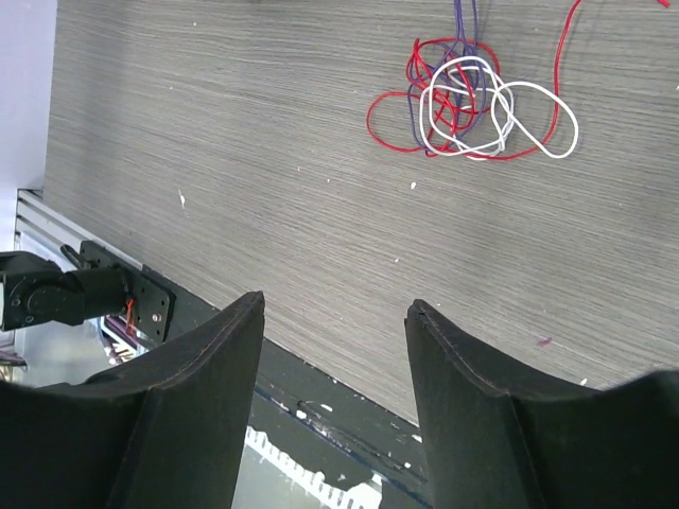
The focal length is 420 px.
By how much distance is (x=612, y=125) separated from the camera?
25.9 cm

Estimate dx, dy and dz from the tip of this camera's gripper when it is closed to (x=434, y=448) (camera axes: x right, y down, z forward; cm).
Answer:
(2.6, 3.1, -4.6)

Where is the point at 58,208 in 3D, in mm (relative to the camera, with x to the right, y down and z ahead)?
(-424, -69, 618)

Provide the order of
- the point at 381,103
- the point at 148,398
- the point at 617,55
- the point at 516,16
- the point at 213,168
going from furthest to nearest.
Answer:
the point at 213,168 > the point at 381,103 > the point at 516,16 > the point at 617,55 > the point at 148,398

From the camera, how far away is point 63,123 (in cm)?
59.1

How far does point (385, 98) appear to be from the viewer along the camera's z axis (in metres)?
0.34

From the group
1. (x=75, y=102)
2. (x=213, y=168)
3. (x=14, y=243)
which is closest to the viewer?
(x=213, y=168)

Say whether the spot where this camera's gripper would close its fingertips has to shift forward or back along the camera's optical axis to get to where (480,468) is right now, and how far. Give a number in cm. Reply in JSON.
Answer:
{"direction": "back", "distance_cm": 7.8}

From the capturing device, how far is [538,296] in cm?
29.1

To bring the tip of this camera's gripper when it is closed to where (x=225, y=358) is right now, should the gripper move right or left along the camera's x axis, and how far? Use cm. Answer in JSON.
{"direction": "left", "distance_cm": 2.5}

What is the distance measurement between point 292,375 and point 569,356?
248mm

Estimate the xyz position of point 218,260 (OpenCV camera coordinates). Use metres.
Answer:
(-0.134, 0.007, 0.453)

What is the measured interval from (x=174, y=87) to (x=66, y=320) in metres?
0.29

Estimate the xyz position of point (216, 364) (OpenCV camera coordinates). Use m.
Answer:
(-0.028, 0.025, 0.093)

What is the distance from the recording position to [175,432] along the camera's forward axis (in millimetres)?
71

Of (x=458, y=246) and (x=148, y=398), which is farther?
(x=458, y=246)

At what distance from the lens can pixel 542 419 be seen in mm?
49

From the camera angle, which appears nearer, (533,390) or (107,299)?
(533,390)

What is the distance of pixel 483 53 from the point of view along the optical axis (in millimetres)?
295

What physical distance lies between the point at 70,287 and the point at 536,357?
467mm

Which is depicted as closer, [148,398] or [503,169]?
[148,398]

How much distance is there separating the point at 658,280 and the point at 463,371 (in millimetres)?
245

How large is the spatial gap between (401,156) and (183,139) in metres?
0.27

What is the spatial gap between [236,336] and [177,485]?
4.0 cm

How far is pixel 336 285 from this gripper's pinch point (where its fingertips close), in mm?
228

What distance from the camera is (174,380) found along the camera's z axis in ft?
0.24

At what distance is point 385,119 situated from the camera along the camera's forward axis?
338mm
